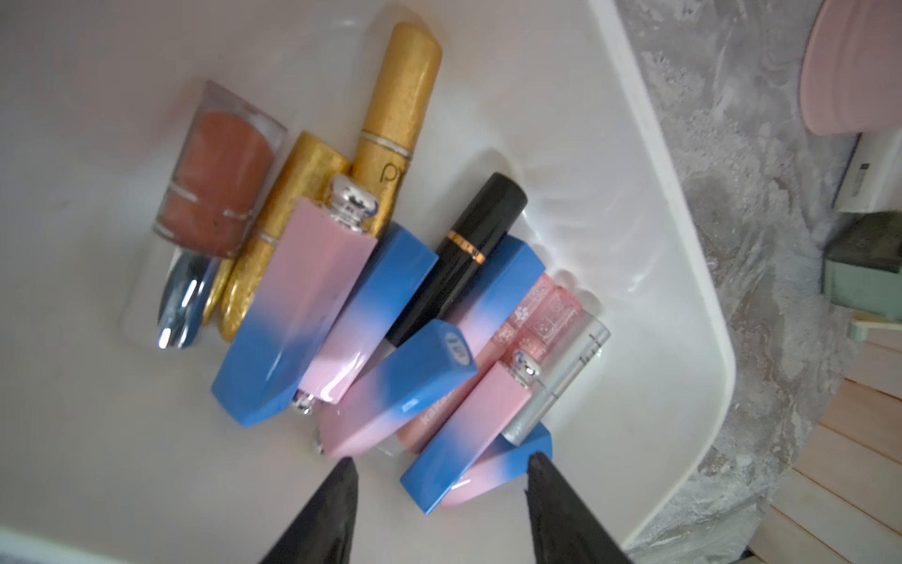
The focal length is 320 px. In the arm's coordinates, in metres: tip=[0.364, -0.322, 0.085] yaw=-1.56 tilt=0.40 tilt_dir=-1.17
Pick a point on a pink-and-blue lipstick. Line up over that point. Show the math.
Pink-and-blue lipstick: at (493, 472)
Going straight down, the gripper lands at: (418, 411)
Offset right in the image: about 0.046 m
Offset up in the image: about -0.066 m
Image right, in the arm's axes = (cos(yaw), sin(yaw)) = (cos(-1.56), sin(-1.56)) = (0.011, -1.000)
Image up, in the arm's axes = (-sin(yaw), cos(yaw)) = (1.000, 0.011)
Move = offset right * image right + offset up * image up = 0.046 * (0.011, -1.000) + (-0.066) * (1.000, 0.011) = (-0.065, -0.047) m
Goal = tip + move = (0.364, -0.322) + (-0.065, -0.047) = (0.299, -0.369) m
Length of the move = sqrt((-0.065)^2 + (-0.047)^2) = 0.080 m
Lined up before moving (within 0.02 m)? 0.080 >= 0.02, so no
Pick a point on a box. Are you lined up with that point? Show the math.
Box: at (683, 245)
Going straight down, the gripper lands at: (418, 411)
Offset right in the image: about 0.082 m
Offset up in the image: about 0.058 m
Image right, in the arm's axes = (cos(yaw), sin(yaw)) = (cos(-1.56), sin(-1.56)) = (0.011, -1.000)
Image up, in the arm's axes = (-sin(yaw), cos(yaw)) = (1.000, 0.011)
Move = offset right * image right + offset up * image up = 0.082 * (0.011, -1.000) + 0.058 * (1.000, 0.011) = (0.059, -0.081) m
Goal = tip + move = (0.364, -0.322) + (0.059, -0.081) = (0.423, -0.403) m
Length of the move = sqrt(0.059^2 + (-0.081)^2) = 0.100 m
Lined up (within 0.02 m)? 0.100 >= 0.02, so no
